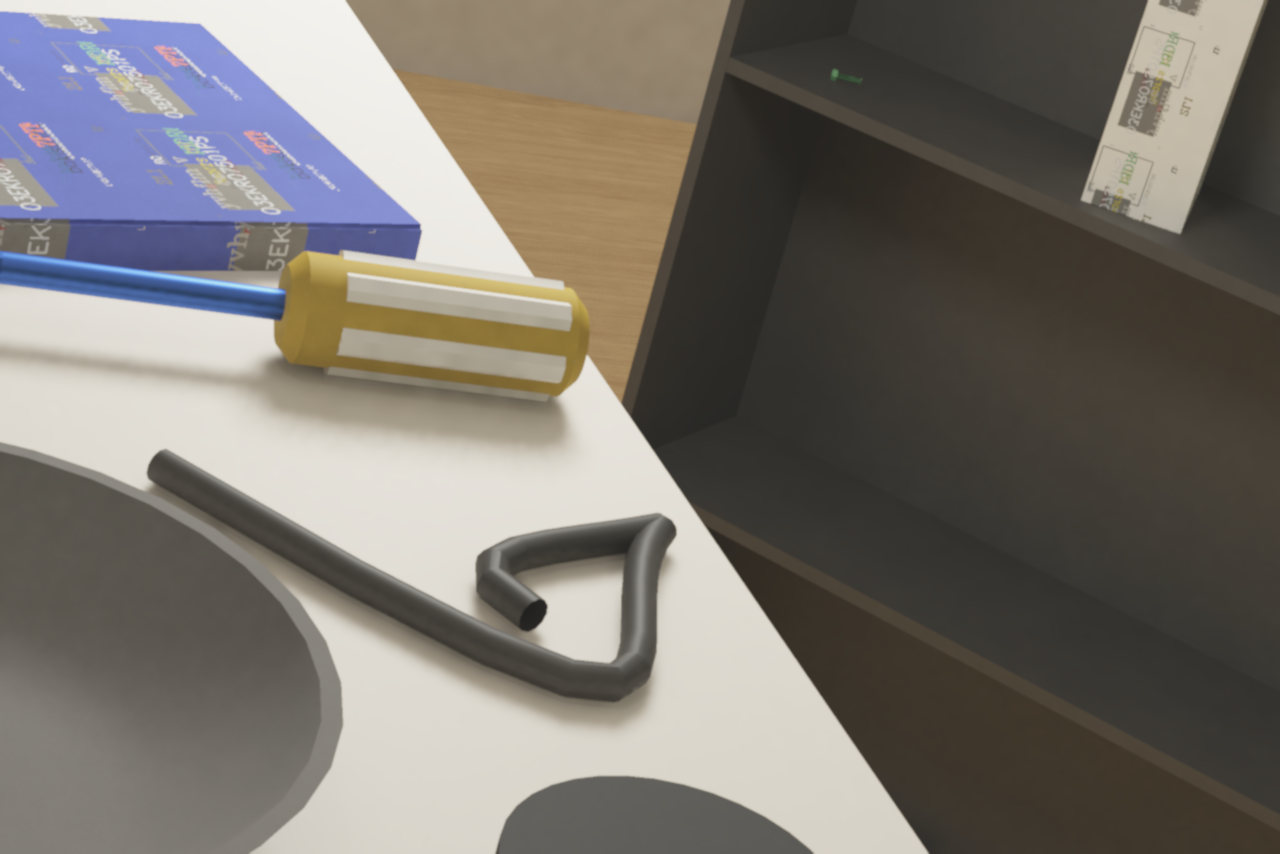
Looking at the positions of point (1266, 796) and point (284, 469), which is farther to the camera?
point (1266, 796)

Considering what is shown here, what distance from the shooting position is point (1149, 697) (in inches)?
64.53

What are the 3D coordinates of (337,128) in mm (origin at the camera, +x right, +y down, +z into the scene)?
(-73, -72, 630)

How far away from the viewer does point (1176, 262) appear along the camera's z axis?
59.24 inches

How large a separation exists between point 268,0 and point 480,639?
340 millimetres

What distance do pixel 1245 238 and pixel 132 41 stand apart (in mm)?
1060

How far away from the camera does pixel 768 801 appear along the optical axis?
402 mm

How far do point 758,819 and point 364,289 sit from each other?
276 mm

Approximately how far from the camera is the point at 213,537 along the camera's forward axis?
38.6 centimetres

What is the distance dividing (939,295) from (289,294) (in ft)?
4.280

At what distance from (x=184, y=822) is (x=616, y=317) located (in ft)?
8.112

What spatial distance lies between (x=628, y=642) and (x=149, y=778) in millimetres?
95

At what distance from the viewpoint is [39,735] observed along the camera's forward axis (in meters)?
0.362

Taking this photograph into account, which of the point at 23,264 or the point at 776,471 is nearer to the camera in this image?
the point at 23,264

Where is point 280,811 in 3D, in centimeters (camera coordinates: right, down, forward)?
(-4.5, 4.8, 32.7)

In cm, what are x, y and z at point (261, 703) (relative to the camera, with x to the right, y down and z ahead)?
(-5.2, 3.8, 36.2)

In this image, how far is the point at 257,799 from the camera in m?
0.339

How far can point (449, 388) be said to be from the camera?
507 millimetres

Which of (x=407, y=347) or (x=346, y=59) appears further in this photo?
(x=346, y=59)

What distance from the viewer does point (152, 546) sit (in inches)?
15.28

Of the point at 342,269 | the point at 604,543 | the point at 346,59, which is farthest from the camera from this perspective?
the point at 346,59

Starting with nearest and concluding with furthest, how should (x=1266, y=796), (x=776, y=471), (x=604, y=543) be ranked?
(x=604, y=543), (x=1266, y=796), (x=776, y=471)

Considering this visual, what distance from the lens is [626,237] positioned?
9.979 ft
